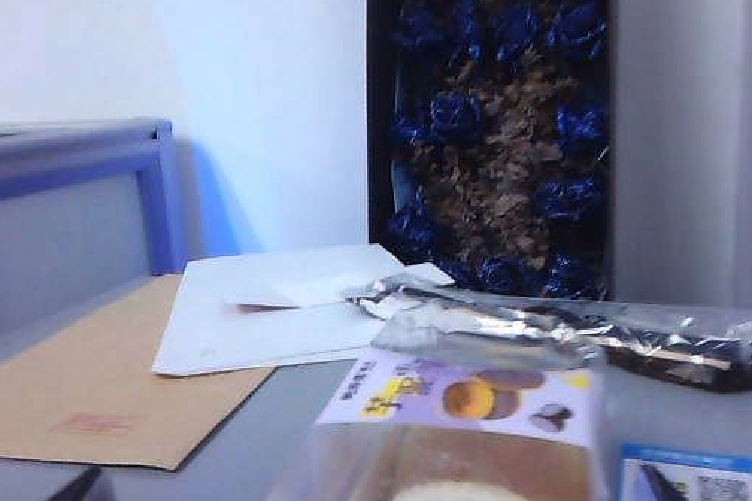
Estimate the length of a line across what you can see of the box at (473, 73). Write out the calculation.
True size ≈ 20.8 cm
Endpoints: (367, 73), (611, 73)
Apparent size = 611 - 367 = 244 px
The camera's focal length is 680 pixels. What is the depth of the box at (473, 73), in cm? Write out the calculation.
Depth = focal length · true size / apparent size = 680 · 20.8 / 244 = 58.0 cm
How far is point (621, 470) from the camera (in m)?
0.24
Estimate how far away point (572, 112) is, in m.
0.59
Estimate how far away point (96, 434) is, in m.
0.27
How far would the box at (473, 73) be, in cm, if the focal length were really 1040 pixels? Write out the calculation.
Depth = focal length · true size / apparent size = 1040 · 20.8 / 244 = 88.7 cm
